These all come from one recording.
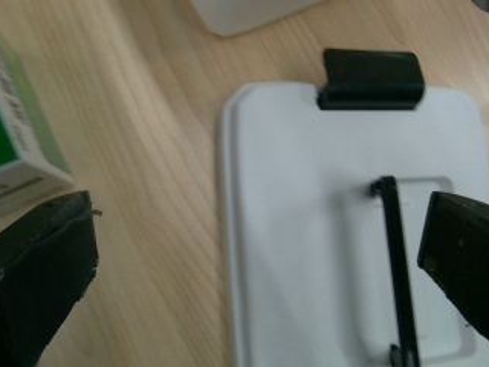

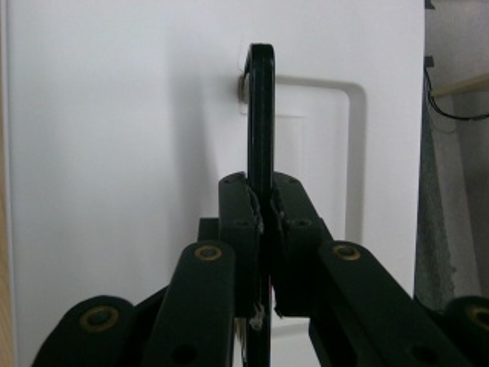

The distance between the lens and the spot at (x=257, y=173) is 10.2 centimetres.
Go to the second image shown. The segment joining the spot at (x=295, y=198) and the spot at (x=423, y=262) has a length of 146.9 centimetres.
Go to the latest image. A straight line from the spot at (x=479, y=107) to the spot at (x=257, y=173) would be 181.0 centimetres long.
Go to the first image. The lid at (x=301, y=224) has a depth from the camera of 19.2 centimetres.
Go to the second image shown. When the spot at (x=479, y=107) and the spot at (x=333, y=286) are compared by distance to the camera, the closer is the spot at (x=333, y=286).
